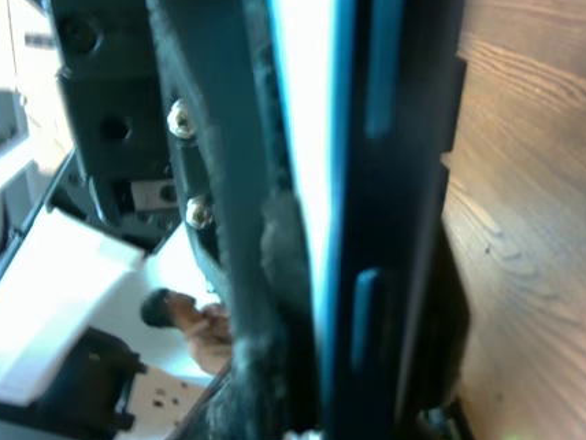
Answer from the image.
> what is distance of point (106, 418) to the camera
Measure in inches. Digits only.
13.6
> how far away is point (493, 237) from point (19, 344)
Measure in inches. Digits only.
16.5
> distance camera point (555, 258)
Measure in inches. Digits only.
14.2
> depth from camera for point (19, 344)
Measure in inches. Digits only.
10.7
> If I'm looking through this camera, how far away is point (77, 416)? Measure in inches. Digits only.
13.2
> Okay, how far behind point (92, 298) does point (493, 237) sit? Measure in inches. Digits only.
8.3
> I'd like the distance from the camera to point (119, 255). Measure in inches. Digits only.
8.9
